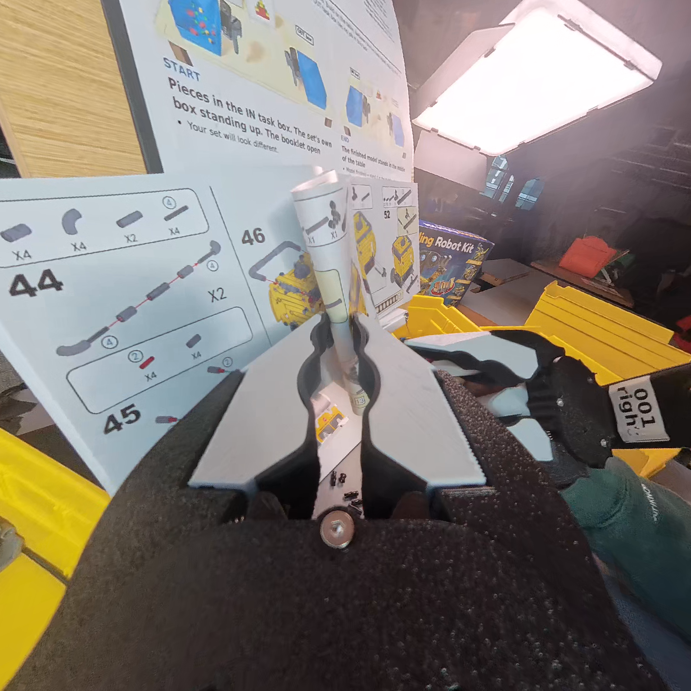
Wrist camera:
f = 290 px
| the spot at pixel (147, 307) distance to camera (inches) | 4.6 |
| nearer to lens (the spot at pixel (123, 438) / the spot at pixel (354, 468)) | spot at pixel (123, 438) |
| camera-to-spot at pixel (260, 170) distance (inches) | 6.3 |
| the spot at pixel (647, 427)–the spot at pixel (48, 534) distance (inches) | 15.4 |
| camera depth of the spot at pixel (48, 534) (inches) | 7.6 |
